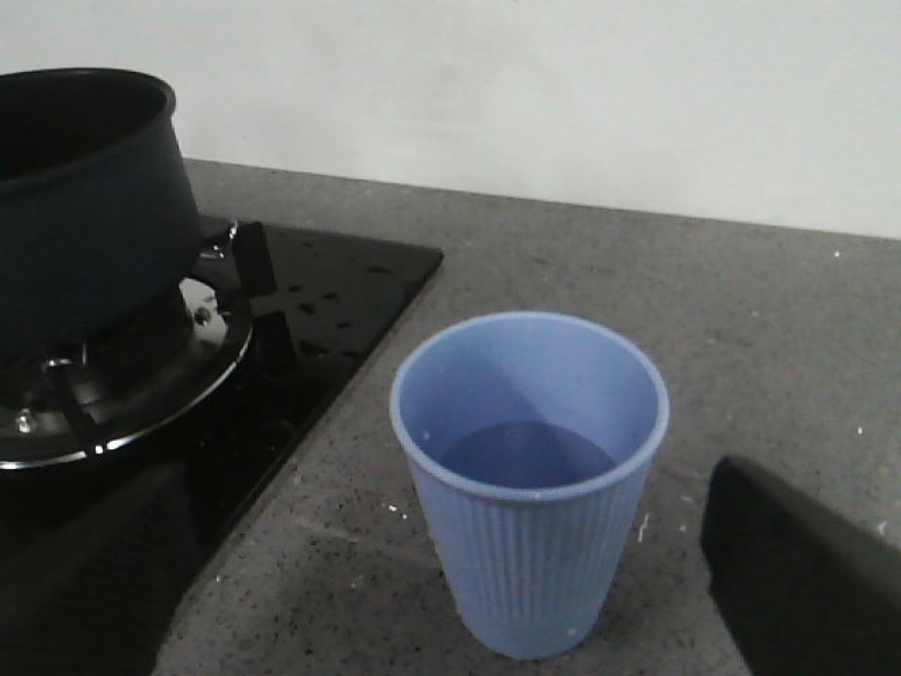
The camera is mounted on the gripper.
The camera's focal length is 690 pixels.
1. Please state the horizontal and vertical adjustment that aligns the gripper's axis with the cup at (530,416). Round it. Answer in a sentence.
It's 3 cm to the right and 5 cm down in the gripper's frame.
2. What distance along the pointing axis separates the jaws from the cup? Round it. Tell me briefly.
13 cm more.
